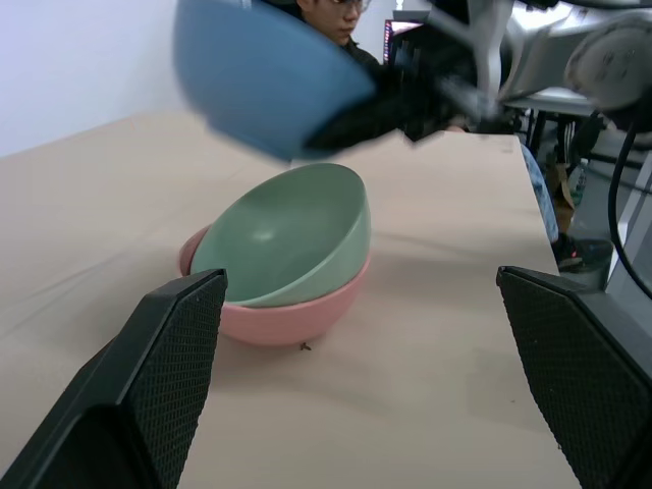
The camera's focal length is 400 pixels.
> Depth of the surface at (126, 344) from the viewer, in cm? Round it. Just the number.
6
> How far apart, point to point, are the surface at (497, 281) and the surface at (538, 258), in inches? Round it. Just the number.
12
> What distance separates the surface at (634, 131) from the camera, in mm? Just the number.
284
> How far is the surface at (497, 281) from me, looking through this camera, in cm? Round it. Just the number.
11
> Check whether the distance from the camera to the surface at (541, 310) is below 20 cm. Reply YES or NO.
YES.
